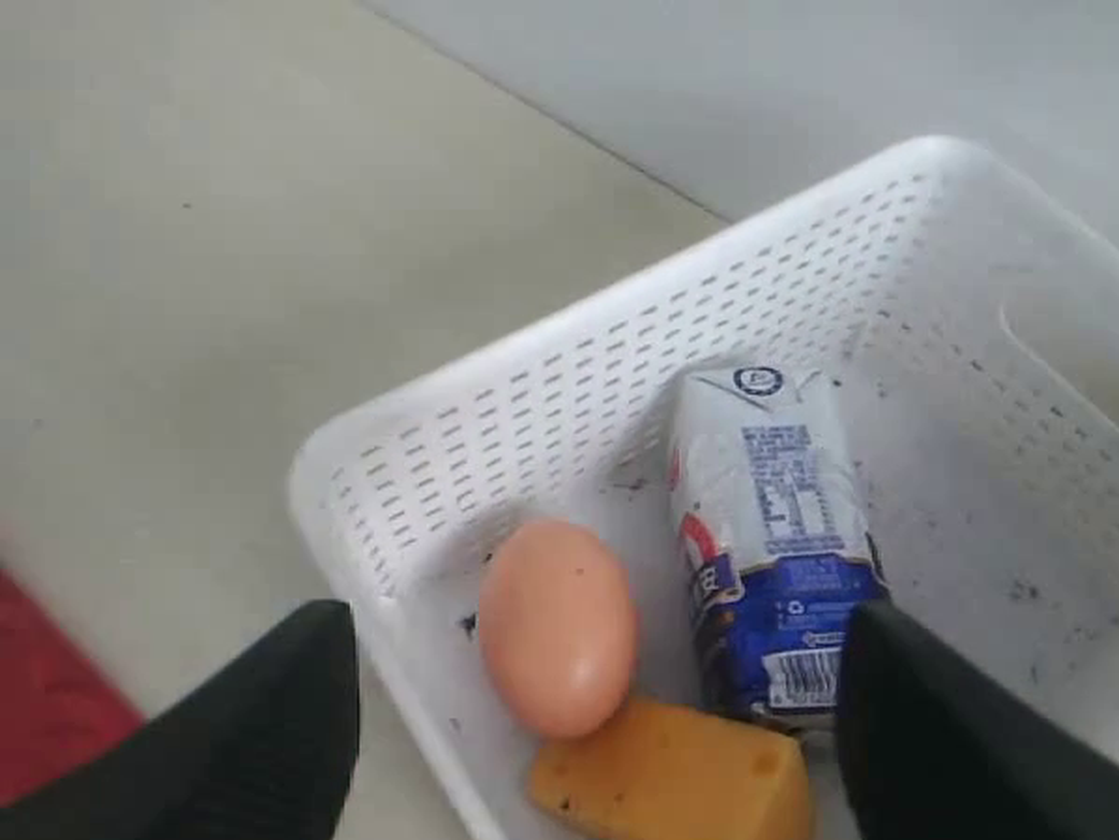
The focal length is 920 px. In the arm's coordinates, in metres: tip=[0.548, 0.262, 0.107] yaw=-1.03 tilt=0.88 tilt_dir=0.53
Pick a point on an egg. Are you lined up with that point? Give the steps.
Egg: at (554, 603)
Spot straight below the gripper: (582, 796)
Error right in the picture ≈ -0.008 m
Error up in the picture ≈ 0.040 m
Picture right, in the arm's axes = (cos(yaw), sin(yaw)) = (cos(-1.03), sin(-1.03)) = (0.515, -0.857)
Picture up, in the arm's axes = (-sin(yaw), cos(yaw)) = (0.857, 0.515)
Move = error right × picture right + error up × picture up = -0.008 × (0.515, -0.857) + 0.040 × (0.857, 0.515) = (0.030, 0.027) m
Goal = tip + move = (0.548, 0.262) + (0.030, 0.027) = (0.578, 0.289) m
Distance to move = √(0.030² + 0.027²) = 0.040 m
Lined up (within 0.02 m)? 0.040 ≥ 0.02, so no
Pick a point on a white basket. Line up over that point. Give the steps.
White basket: at (925, 275)
Spot straight below the gripper: (582, 796)
Error right in the picture ≈ 0.105 m
Error up in the picture ≈ 0.152 m
Picture right, in the arm's axes = (cos(yaw), sin(yaw)) = (cos(-1.03), sin(-1.03)) = (0.515, -0.857)
Picture up, in the arm's axes = (-sin(yaw), cos(yaw)) = (0.857, 0.515)
Move = error right × picture right + error up × picture up = 0.105 × (0.515, -0.857) + 0.152 × (0.857, 0.515) = (0.184, -0.012) m
Goal = tip + move = (0.548, 0.262) + (0.184, -0.012) = (0.732, 0.250) m
Distance to move = √(0.184² + (-0.012)²) = 0.184 m
Lined up before moving (within 0.02 m)? 0.184 ≥ 0.02, so no
